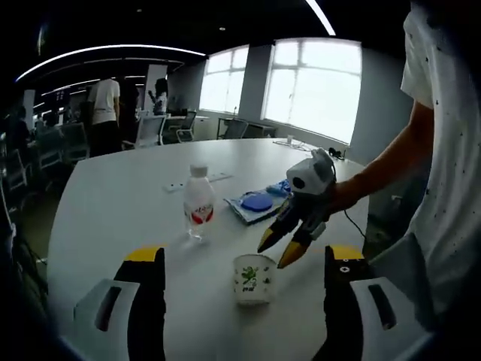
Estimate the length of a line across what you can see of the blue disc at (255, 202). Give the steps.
Real size ≈ 9.8 cm
Edge pixels: (242, 202), (272, 202)
Apparent size = 272 - 242 = 30 px
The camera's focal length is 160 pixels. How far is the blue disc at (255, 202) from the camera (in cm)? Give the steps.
Depth = focal length · real size / apparent size = 160 · 9.8 / 30 = 52.3 cm
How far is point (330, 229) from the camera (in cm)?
42.3
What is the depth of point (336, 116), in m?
2.036
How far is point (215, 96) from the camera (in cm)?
379.4
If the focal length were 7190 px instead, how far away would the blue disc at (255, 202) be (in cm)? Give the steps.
Depth = focal length · real size / apparent size = 7190 · 9.8 / 30 = 2348.7 cm
